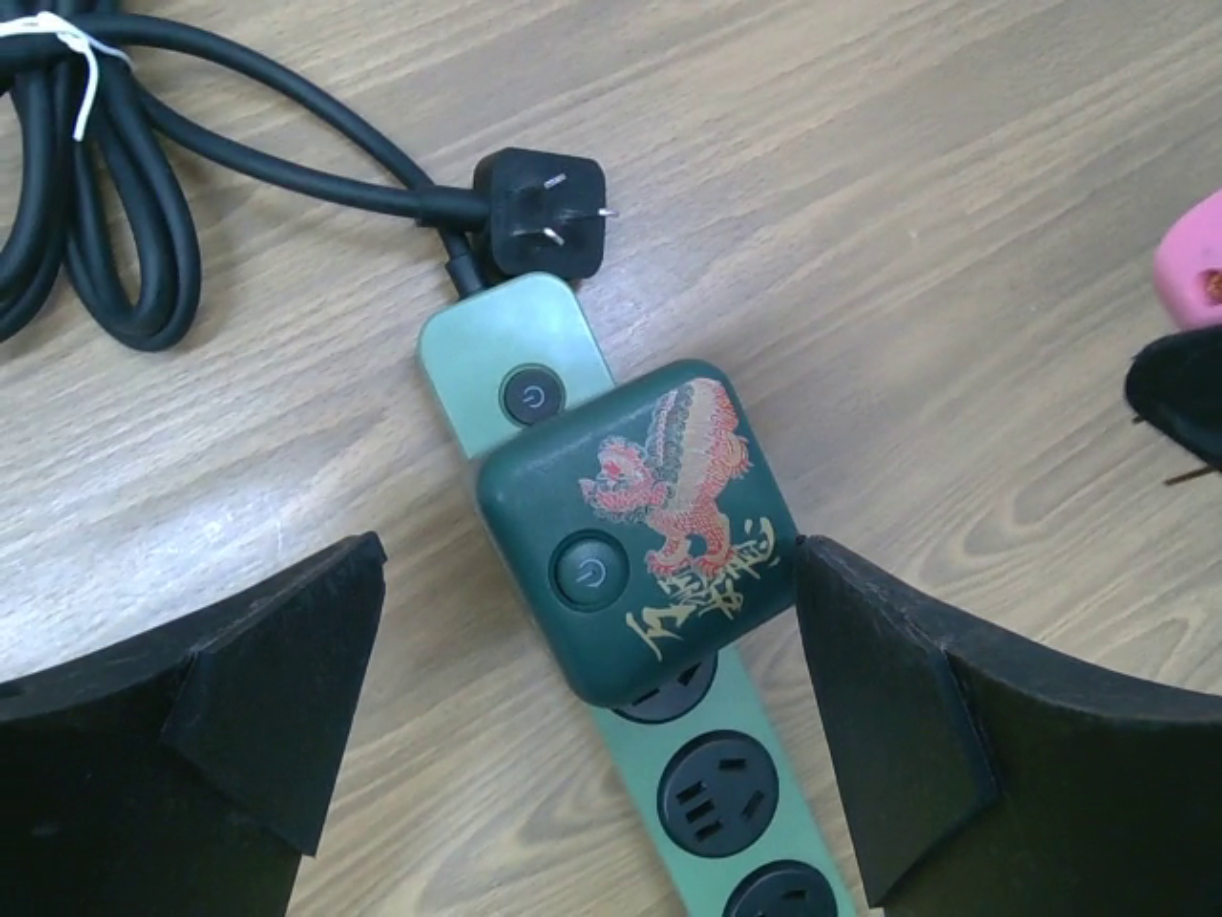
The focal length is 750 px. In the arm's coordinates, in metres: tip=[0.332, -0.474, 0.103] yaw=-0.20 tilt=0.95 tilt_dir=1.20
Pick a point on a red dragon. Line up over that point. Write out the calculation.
Red dragon: pixel (699, 465)
Where the gripper would land: (587, 550)
Offset right in the picture ≈ 0.020 m
Offset up in the picture ≈ 0.016 m
Picture right, in the arm's axes = (cos(yaw), sin(yaw)) = (cos(-0.20), sin(-0.20)) = (0.980, -0.199)
Picture up, in the arm's axes = (-sin(yaw), cos(yaw)) = (0.199, 0.980)
Move = offset right × picture right + offset up × picture up = 0.020 × (0.980, -0.199) + 0.016 × (0.199, 0.980) = (0.023, 0.012) m
New position = tip + move = (0.332, -0.474) + (0.023, 0.012) = (0.355, -0.462) m
Length of the move = √(0.023² + 0.012²) = 0.026 m
Lined up before moving (within 0.02 m)? 0.026 ≥ 0.02, so no
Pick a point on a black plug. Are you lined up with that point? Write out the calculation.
Black plug: pixel (545, 211)
Where the gripper would land: (587, 550)
Offset right in the picture ≈ -0.001 m
Offset up in the picture ≈ 0.090 m
Picture right, in the arm's axes = (cos(yaw), sin(yaw)) = (cos(-0.20), sin(-0.20)) = (0.980, -0.199)
Picture up, in the arm's axes = (-sin(yaw), cos(yaw)) = (0.199, 0.980)
Move = offset right × picture right + offset up × picture up = -0.001 × (0.980, -0.199) + 0.090 × (0.199, 0.980) = (0.017, 0.088) m
New position = tip + move = (0.332, -0.474) + (0.017, 0.088) = (0.349, -0.386) m
Length of the move = √(0.017² + 0.088²) = 0.090 m
Lined up (within 0.02 m)? 0.090 ≥ 0.02, so no
